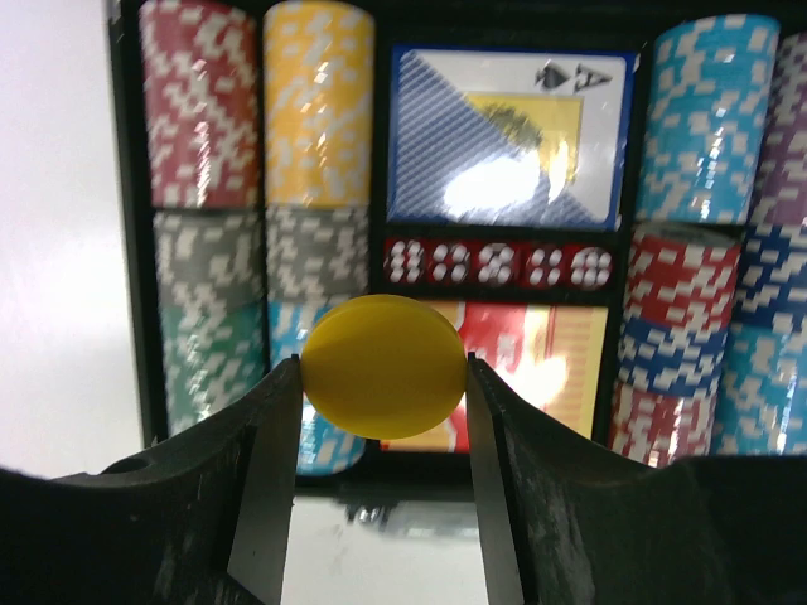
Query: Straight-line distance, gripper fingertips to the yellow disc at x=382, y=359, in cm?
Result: 0.5
